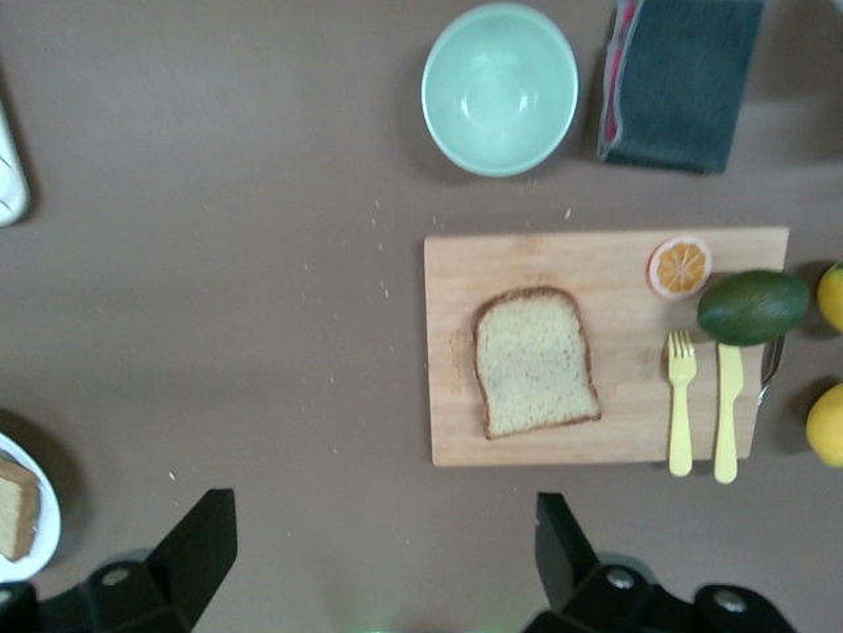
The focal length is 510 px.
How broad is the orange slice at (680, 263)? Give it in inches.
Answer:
Around 2.4 inches
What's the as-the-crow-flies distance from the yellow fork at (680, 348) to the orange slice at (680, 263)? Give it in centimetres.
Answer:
Around 8.2 centimetres
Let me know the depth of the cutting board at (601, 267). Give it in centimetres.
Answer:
Around 46.4 centimetres
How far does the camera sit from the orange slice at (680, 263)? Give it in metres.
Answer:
Around 0.456 metres
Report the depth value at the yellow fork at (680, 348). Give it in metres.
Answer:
Around 0.478 metres
